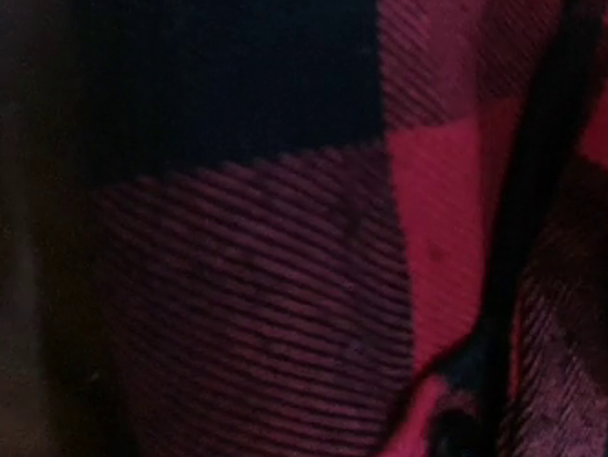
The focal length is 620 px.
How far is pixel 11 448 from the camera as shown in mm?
73

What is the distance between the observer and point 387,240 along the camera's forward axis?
63mm

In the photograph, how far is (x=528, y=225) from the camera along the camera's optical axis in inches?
2.92

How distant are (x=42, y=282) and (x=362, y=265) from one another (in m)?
0.04

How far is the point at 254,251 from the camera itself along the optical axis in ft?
0.19

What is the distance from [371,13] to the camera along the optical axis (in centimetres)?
6.1

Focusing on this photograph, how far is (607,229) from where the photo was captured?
7.0cm

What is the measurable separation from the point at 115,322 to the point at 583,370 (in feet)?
0.18

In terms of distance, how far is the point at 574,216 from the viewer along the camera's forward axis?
2.84 inches

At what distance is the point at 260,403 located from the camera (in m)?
0.06

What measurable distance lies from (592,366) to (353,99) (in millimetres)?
46

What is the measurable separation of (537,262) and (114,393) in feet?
0.18

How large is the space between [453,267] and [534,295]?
0.01 meters

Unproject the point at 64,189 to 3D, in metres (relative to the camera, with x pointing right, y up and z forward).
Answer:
(-0.029, 0.004, 0.070)

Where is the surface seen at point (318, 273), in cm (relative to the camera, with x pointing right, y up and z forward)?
(0.1, -0.4, 6.0)

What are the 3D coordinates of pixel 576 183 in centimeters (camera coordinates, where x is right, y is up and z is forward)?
(3.3, 0.5, 7.1)

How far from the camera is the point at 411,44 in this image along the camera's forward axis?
63mm
